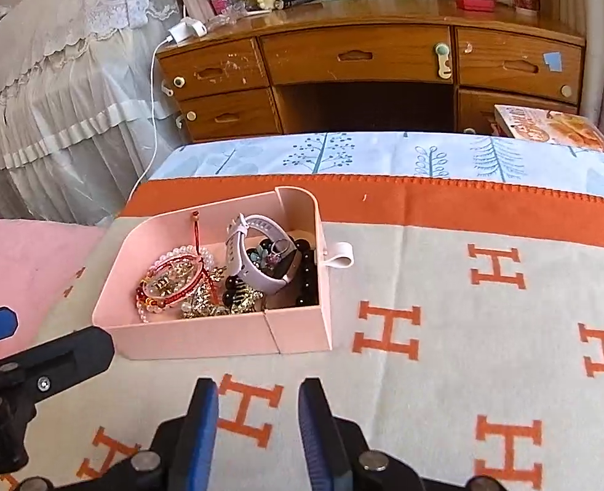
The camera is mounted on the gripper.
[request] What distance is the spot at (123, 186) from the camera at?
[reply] 52.2 inches
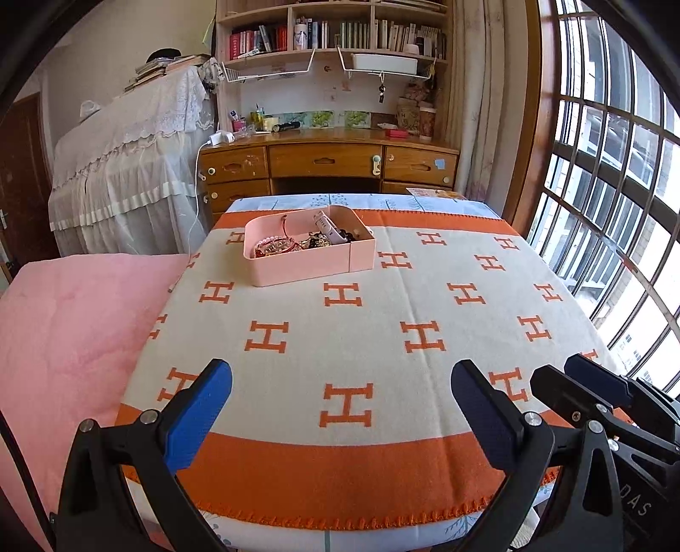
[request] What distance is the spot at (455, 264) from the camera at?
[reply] 15.4 inches
